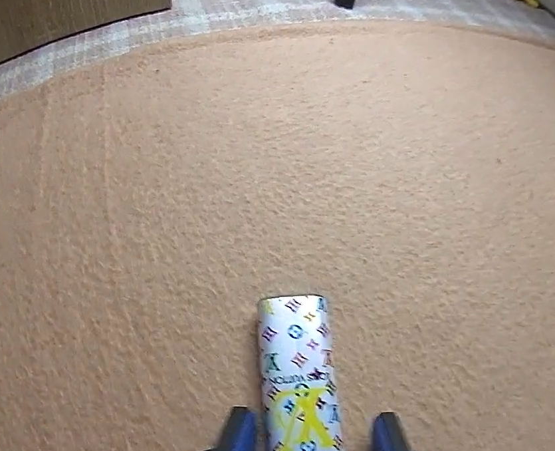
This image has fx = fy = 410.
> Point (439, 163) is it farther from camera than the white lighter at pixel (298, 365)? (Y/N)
Y
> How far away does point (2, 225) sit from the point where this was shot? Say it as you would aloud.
Sixteen centimetres
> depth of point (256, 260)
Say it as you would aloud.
Fifteen centimetres
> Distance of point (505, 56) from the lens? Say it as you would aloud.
Twenty-four centimetres
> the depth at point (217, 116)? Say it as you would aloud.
Nineteen centimetres
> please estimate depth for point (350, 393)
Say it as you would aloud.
Thirteen centimetres
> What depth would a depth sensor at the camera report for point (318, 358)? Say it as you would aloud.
Thirteen centimetres
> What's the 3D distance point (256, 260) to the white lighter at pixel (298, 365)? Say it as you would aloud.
Four centimetres
